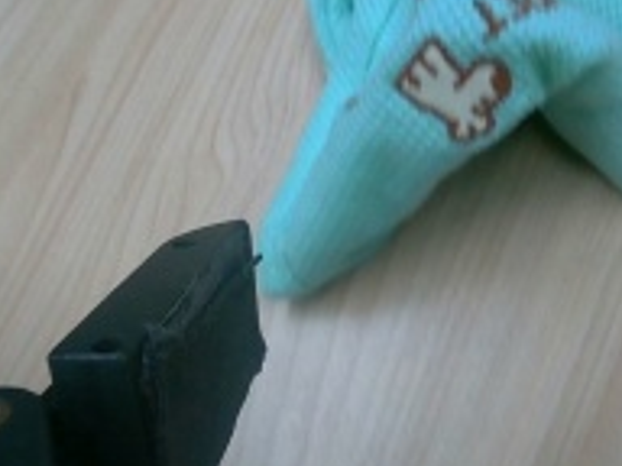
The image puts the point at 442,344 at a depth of 19.5 cm.
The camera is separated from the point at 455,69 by 15.3 cm.
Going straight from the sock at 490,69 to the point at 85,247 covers 16.3 cm.
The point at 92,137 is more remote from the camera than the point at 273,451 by 7.6 cm.
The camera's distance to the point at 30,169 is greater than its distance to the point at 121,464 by 20.8 cm.
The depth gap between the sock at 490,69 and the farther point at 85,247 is 10.8 cm.
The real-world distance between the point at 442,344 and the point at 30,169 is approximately 17.3 cm.
